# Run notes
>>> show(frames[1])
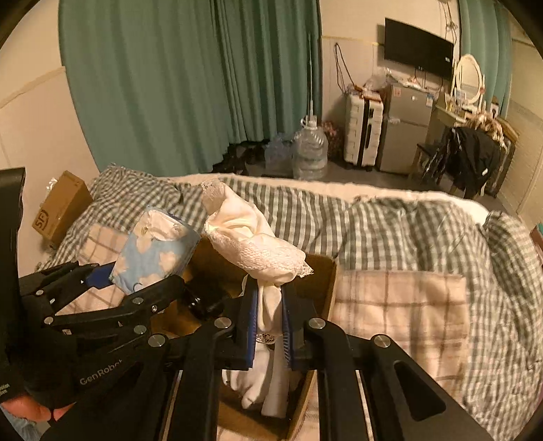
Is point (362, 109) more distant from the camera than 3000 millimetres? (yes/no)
no
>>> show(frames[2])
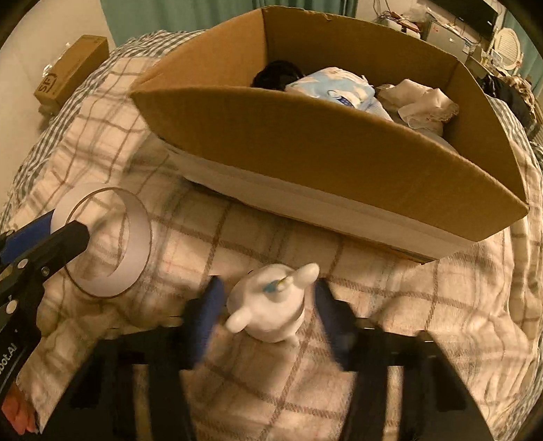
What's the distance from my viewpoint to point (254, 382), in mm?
112
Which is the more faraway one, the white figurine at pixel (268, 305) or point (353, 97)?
point (353, 97)
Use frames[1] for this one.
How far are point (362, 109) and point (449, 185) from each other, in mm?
920
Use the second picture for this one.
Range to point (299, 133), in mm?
76
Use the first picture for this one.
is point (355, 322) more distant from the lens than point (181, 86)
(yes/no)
no
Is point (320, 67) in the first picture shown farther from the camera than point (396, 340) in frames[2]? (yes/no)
yes
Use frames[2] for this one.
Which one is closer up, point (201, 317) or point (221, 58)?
point (201, 317)
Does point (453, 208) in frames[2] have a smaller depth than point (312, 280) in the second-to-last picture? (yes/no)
yes
